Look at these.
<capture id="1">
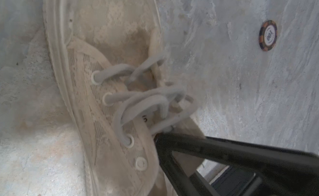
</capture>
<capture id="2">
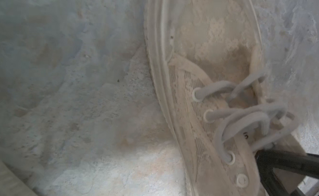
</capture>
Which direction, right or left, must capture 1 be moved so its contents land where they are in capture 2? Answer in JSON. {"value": "right"}
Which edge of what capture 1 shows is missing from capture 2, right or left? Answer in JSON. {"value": "right"}
